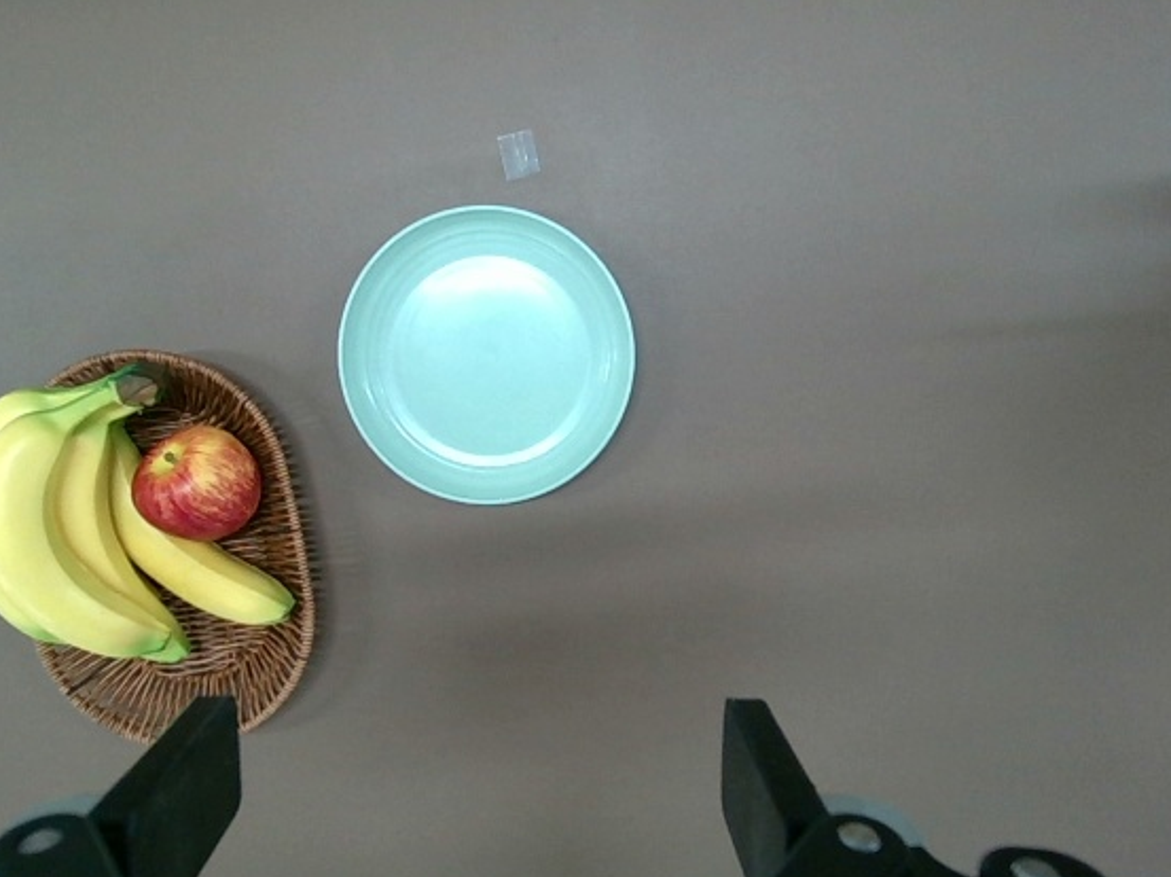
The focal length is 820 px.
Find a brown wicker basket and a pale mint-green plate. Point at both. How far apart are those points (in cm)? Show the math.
Brown wicker basket: pixel (276, 524), depth ≈ 56.6 cm
Pale mint-green plate: pixel (488, 354), depth ≈ 56.3 cm
Gap in the image plane ≈ 18.7 cm
Depth gap = 56.6 − 56.3 = 0.3 cm
Distance = √(gap in the image plane² + depth gap²) = √(18.7² + 0.3²) = 18.7 cm
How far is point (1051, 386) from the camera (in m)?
0.549
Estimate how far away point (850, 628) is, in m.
0.571
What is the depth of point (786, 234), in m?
0.551
